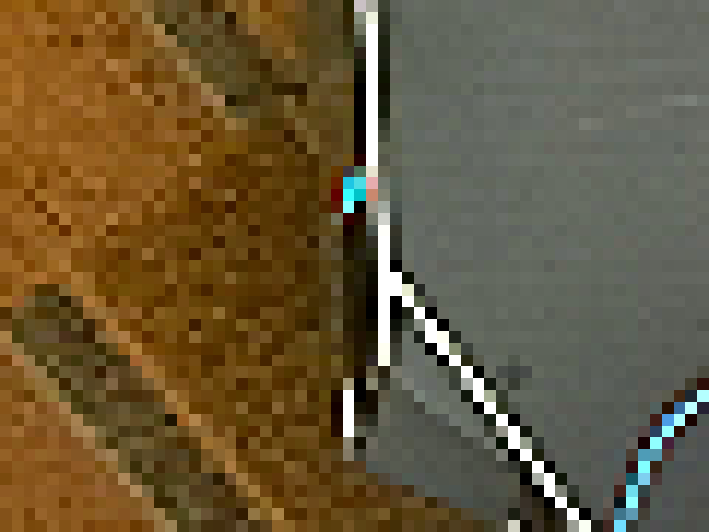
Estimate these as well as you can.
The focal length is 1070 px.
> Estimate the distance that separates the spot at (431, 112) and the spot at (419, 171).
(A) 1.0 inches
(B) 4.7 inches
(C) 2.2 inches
A
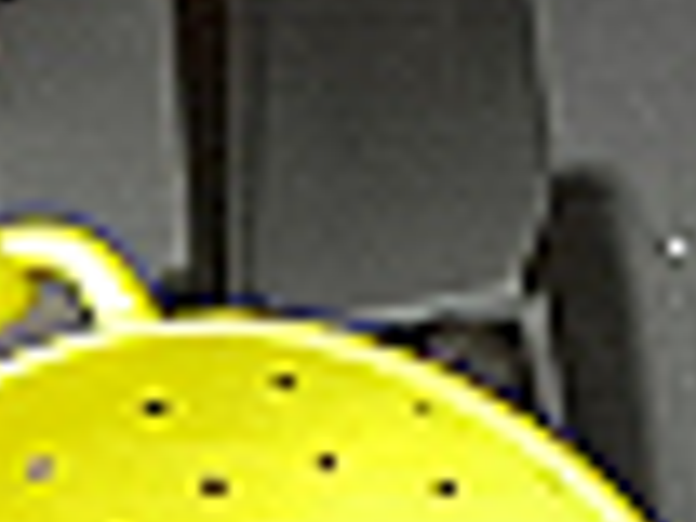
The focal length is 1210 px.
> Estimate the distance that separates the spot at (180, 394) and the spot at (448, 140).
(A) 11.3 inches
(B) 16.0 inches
B
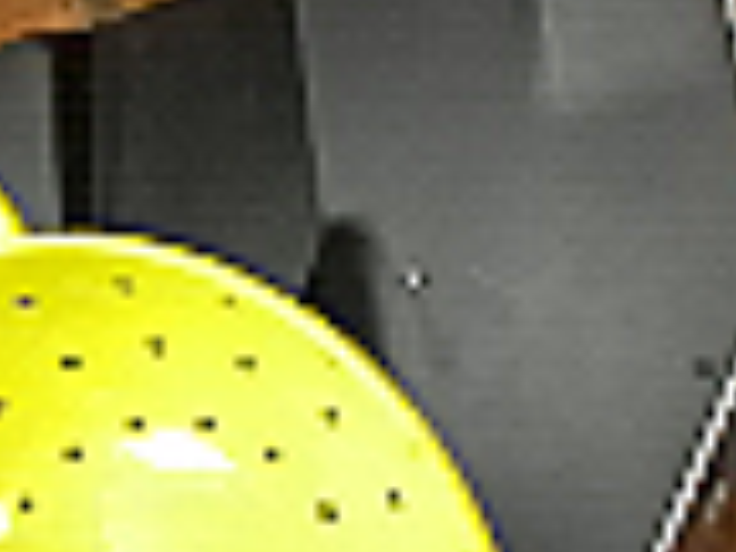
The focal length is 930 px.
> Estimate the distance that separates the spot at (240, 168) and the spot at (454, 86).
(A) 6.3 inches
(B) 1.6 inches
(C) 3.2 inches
A
